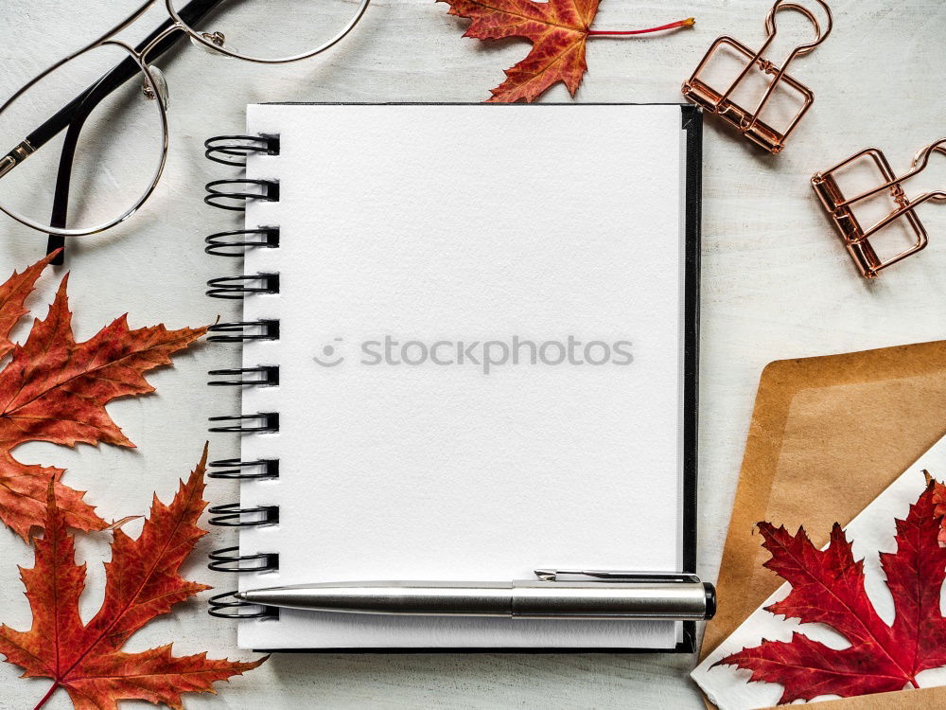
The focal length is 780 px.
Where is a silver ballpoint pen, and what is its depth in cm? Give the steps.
Pixel: (512, 595)
Edges: (236, 595), (712, 595)
Apparent size = 712 - 236 = 476 px
True size ≈ 13.4 cm
Distance from the camera = focal length × true size / apparent size = 780 × 13.4 / 476 = 22.0 cm
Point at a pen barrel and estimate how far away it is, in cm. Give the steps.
Pixel: (613, 600)
Edges: (513, 600), (715, 604)
Apparent size = √((715 - 513)² + (604 - 600)²) = 202 px
True size ≈ 5.7 cm
Distance from the camera = focal length × true size / apparent size = 780 × 5.7 / 202 = 22.0 cm
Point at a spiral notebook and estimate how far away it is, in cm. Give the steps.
Pixel: (461, 358)
Edges: (419, 649), (495, 108)
Apparent size = √((495 - 419)² + (649 - 108)²) = 546 px
True size ≈ 16.2 cm
Distance from the camera = focal length × true size / apparent size = 780 × 16.2 / 546 = 23.1 cm
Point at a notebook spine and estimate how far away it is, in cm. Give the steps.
Pixel: (245, 374)
Edges: (241, 135), (241, 616)
Apparent size = 616 - 135 = 481 px
True size ≈ 14.4 cm
Distance from the camera = focal length × true size / apparent size = 780 × 14.4 / 481 = 23.4 cm
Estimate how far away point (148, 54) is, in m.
0.238
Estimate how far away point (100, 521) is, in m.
0.234
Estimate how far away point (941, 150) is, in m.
0.239
